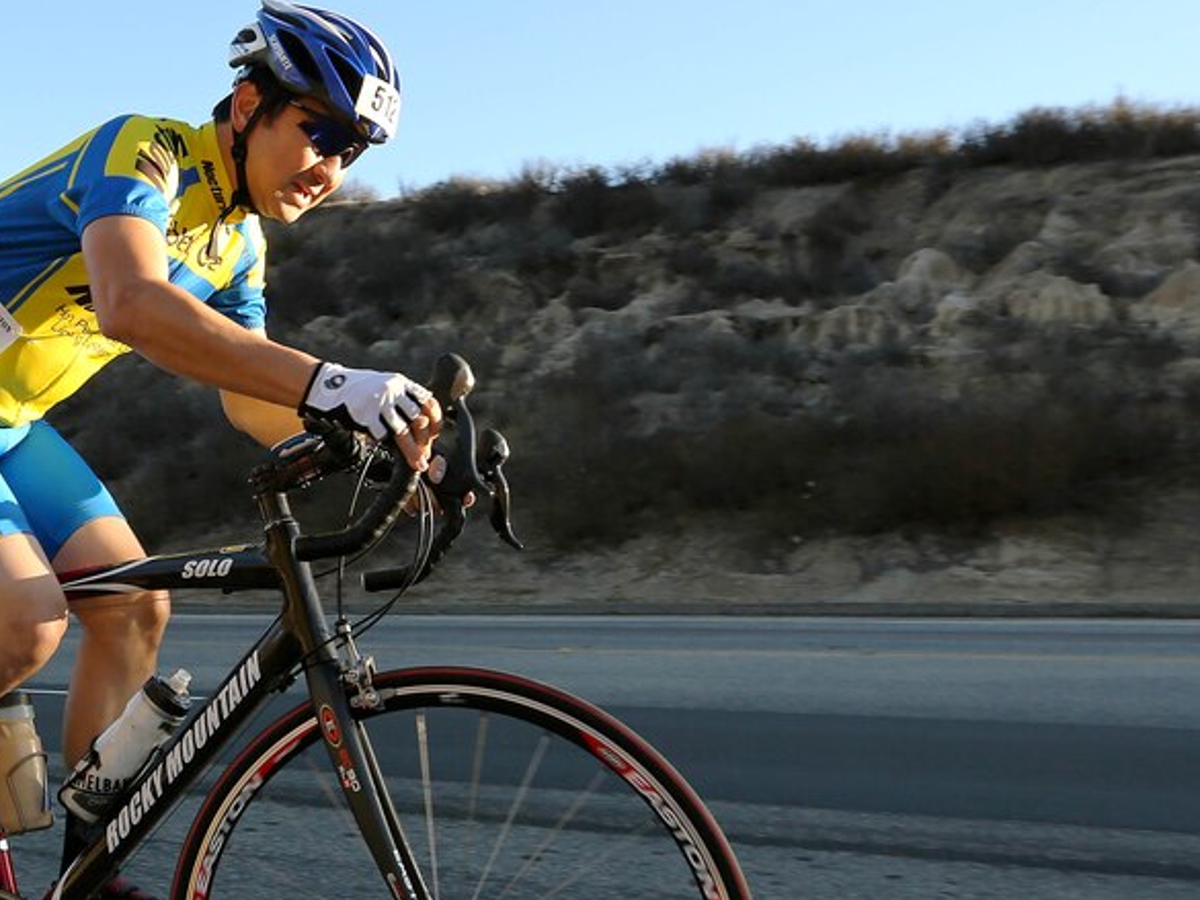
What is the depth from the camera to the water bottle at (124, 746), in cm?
310.9
